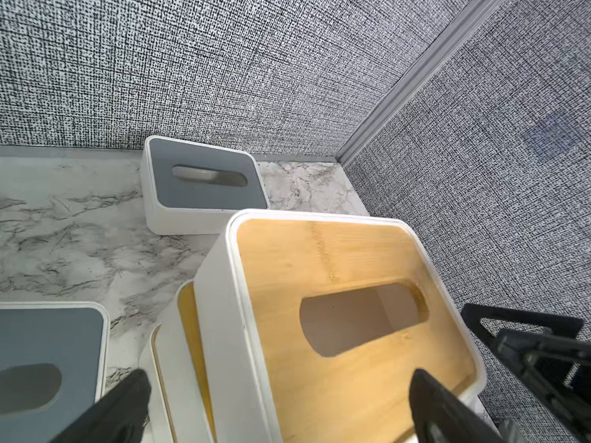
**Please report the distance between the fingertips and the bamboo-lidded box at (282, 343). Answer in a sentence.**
From the end effector fingertips to the bamboo-lidded box at (282, 343) it is 0.8 inches.

